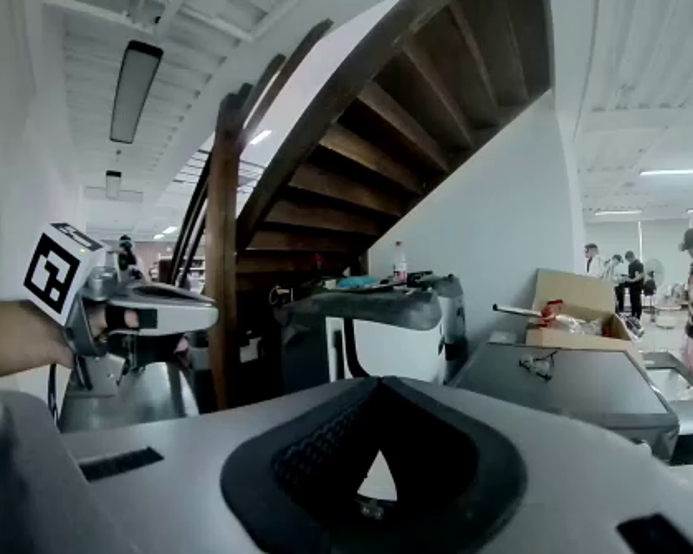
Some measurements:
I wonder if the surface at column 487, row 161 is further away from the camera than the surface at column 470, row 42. Yes.
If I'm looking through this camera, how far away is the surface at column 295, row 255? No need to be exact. 2.2 metres.
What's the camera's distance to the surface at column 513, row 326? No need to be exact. 1.7 metres.
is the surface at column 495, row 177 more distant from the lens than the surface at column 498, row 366 Yes.
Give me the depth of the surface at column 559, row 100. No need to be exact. 1.2 metres.
